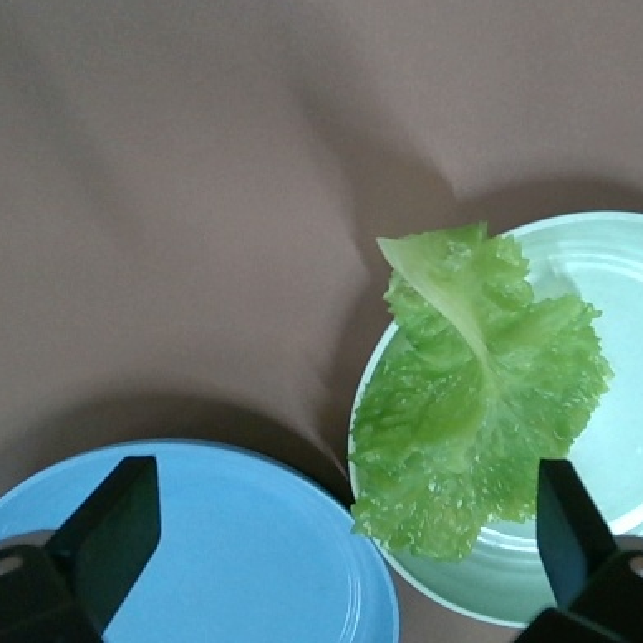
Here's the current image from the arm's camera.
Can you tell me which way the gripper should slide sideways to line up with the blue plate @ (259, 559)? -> Left.
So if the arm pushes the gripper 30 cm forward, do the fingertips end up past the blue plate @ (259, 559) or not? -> Yep.
